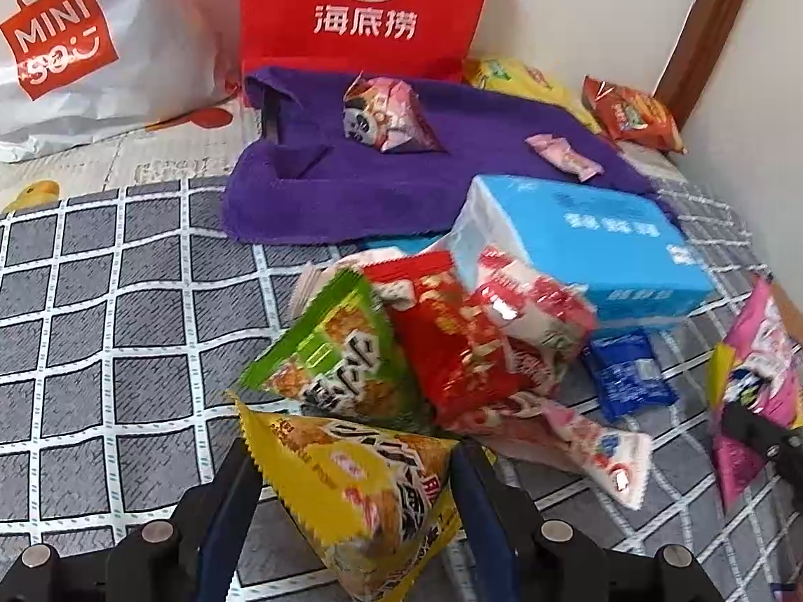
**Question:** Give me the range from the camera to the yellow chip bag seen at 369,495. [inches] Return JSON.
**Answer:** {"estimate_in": 3.4}

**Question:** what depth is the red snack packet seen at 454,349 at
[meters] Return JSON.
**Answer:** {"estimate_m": 0.154}

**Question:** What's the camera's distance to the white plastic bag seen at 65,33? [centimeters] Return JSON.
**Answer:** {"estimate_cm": 21.6}

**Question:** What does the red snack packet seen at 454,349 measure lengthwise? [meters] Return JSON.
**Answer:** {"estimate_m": 0.068}

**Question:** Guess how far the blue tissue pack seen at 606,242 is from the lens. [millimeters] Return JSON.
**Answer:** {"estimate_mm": 201}

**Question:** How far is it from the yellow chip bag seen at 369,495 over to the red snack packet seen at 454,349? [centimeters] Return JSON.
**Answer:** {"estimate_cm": 8.0}

